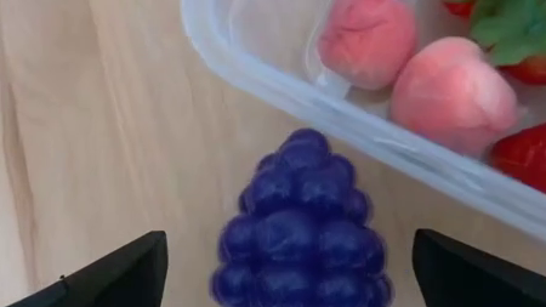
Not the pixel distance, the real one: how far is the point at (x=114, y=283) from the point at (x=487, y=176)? I get 3 inches.
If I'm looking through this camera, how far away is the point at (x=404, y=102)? Roughly 5 inches from the viewpoint.
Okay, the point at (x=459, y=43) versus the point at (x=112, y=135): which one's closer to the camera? The point at (x=459, y=43) is closer.
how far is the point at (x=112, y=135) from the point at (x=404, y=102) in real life Somewhere around 4 inches.
